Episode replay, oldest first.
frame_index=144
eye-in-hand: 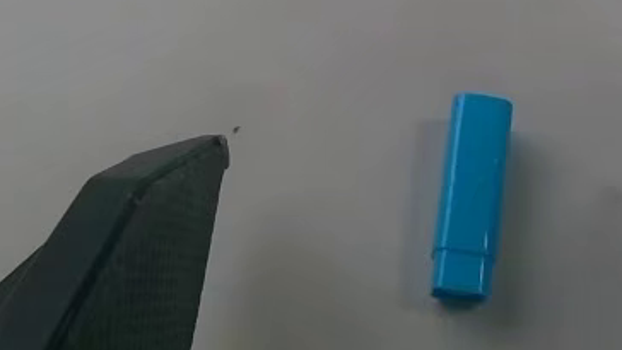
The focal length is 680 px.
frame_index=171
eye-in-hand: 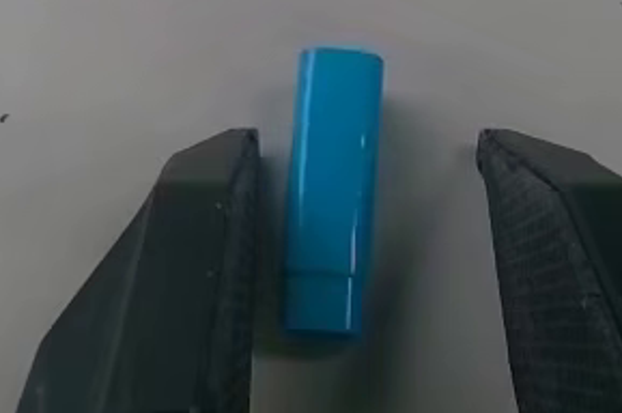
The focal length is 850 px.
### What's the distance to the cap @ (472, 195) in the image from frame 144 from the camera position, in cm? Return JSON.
{"value_cm": 10.8}

